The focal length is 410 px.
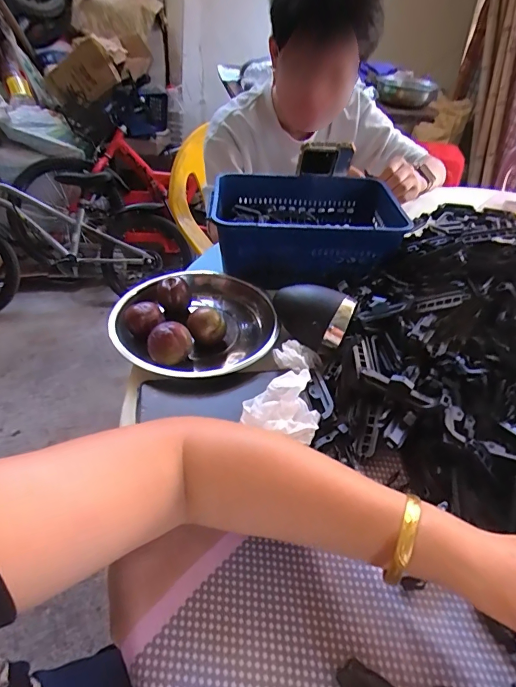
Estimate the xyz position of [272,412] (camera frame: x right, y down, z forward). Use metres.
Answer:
(0.013, 0.062, 0.367)

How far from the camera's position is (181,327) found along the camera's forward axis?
17.24 inches

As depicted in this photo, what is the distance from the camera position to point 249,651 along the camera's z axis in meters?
0.260

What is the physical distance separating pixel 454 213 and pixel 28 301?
1494 millimetres

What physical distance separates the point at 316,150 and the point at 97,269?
1295mm

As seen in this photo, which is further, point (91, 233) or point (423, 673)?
point (91, 233)

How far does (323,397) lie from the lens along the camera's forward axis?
40.1 centimetres

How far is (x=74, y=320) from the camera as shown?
1.571m

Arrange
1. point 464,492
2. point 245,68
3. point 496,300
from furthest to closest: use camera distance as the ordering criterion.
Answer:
point 245,68, point 496,300, point 464,492

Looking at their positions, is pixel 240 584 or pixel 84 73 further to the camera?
pixel 84 73

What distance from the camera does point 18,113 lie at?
4.277 ft

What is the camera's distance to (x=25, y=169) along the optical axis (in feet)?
4.958

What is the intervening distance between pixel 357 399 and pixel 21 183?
170.8cm

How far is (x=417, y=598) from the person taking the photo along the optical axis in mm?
288

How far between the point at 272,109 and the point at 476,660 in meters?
1.087

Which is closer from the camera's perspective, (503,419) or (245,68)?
(503,419)

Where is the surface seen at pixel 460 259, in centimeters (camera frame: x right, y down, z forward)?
(22.3, -9.2, 45.5)

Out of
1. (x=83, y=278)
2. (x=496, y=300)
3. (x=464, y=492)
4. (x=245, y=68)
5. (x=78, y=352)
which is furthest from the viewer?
(x=245, y=68)

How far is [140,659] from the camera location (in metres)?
0.254

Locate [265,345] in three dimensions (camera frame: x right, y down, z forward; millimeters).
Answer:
(8, 2, 443)

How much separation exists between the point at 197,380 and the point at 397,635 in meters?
0.255

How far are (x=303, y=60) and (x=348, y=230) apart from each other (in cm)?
44.3

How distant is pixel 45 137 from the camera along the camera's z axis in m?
1.457
